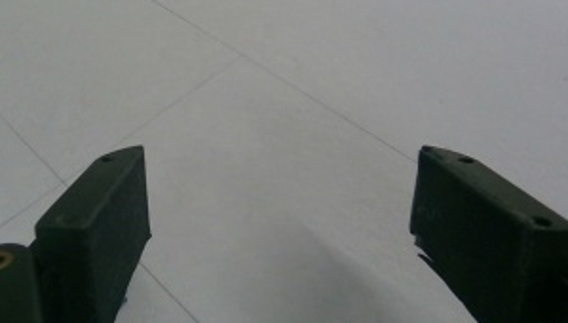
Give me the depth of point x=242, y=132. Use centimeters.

The camera is 15.9 cm from point x=242, y=132.

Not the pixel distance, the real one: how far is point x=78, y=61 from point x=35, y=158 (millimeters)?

That's roughly 53 mm.

